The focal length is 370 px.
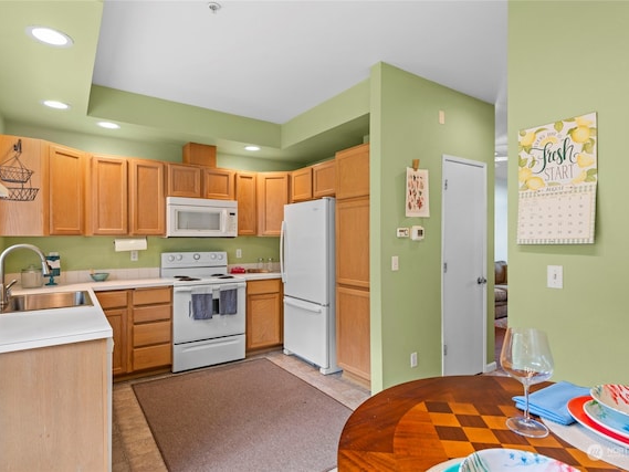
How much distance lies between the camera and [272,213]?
457 cm

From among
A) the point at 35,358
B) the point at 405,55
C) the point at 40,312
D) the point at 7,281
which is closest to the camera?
the point at 35,358

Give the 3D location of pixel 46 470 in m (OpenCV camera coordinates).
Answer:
(-1.16, 1.02, 1.60)

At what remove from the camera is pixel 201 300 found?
370 centimetres

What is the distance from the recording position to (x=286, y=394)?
3.11 meters

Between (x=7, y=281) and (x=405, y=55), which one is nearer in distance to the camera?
(x=405, y=55)

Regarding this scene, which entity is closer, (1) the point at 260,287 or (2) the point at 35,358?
(2) the point at 35,358

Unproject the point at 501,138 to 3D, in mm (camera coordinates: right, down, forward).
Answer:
(2587, -1346, 5102)

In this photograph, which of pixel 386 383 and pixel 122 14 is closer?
pixel 122 14

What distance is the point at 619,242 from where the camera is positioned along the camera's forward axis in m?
1.59

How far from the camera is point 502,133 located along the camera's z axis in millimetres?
4832

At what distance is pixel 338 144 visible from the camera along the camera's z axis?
162 inches

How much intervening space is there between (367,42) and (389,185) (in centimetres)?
102

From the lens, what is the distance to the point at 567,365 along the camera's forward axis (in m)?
1.75

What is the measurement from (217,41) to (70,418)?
2.36m

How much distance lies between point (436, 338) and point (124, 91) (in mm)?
3529

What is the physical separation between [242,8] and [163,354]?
3.04 metres

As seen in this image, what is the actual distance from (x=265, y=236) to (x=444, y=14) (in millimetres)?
3094

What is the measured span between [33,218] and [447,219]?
11.7ft

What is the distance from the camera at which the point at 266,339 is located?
4.20 metres

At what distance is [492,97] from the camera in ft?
11.7

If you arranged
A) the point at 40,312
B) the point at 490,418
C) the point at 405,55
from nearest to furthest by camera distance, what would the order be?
the point at 490,418 < the point at 40,312 < the point at 405,55

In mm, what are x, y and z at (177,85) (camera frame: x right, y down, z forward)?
(-1197, -1312, 3221)
